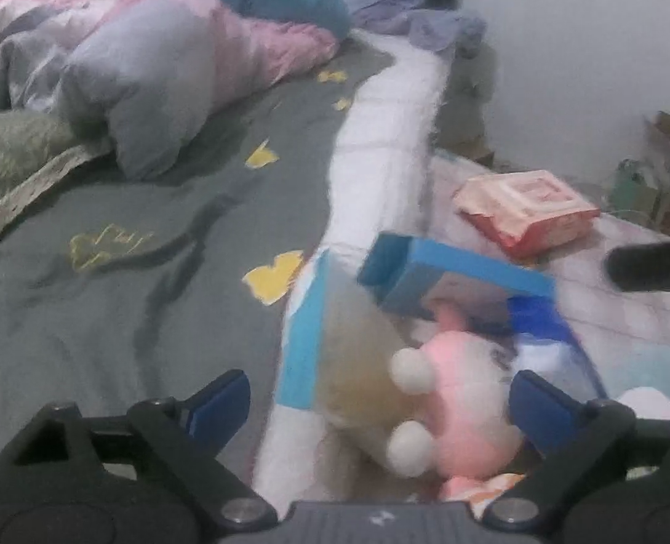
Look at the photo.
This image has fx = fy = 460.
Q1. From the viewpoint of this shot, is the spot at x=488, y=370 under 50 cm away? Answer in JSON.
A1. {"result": true}

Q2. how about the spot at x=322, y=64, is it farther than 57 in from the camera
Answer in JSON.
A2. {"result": false}

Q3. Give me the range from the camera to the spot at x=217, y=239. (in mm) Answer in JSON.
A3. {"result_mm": 380}

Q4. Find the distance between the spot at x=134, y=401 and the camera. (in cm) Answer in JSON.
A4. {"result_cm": 22.4}

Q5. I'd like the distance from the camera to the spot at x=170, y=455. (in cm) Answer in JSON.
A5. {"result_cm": 7.7}

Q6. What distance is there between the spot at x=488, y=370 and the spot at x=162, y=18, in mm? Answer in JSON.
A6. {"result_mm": 494}

